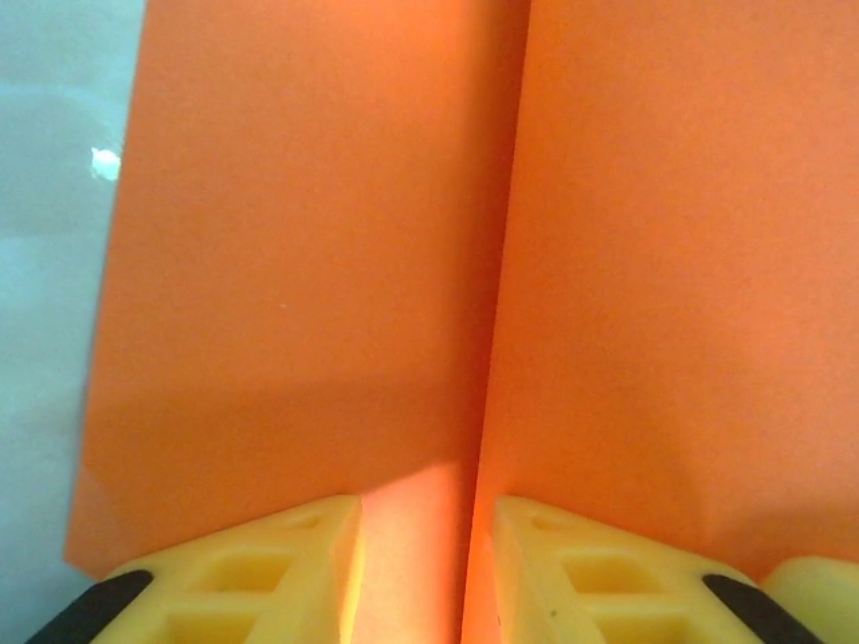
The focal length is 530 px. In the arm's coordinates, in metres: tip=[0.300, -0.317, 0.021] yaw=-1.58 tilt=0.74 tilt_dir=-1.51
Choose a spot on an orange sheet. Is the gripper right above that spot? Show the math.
Orange sheet: at (305, 254)
Spot straight below the gripper: (425, 519)
Offset right in the picture ≈ -0.015 m
Offset up in the picture ≈ 0.050 m
Picture right, in the arm's axes = (cos(yaw), sin(yaw)) = (cos(-1.58), sin(-1.58)) = (-0.009, -1.000)
Picture up, in the arm's axes = (-sin(yaw), cos(yaw)) = (1.000, -0.009)
Move = offset right * picture right + offset up * picture up = -0.015 * (-0.009, -1.000) + 0.050 * (1.000, -0.009) = (0.050, 0.015) m
Target = tip + move = (0.300, -0.317) + (0.050, 0.015) = (0.350, -0.302) m
Distance to move = sqrt(0.050^2 + 0.015^2) = 0.052 m
Lined up (within 0.02 m)? 0.052 >= 0.02, so no
